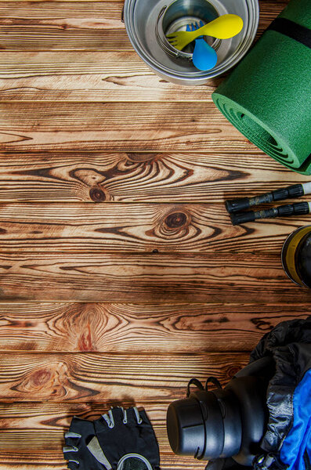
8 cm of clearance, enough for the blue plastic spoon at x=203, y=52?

yes

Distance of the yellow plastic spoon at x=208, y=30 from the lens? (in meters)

about 0.806 m

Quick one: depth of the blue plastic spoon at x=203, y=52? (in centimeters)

about 81.3 cm

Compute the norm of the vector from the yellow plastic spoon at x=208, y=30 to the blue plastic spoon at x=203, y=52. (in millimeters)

about 36 mm

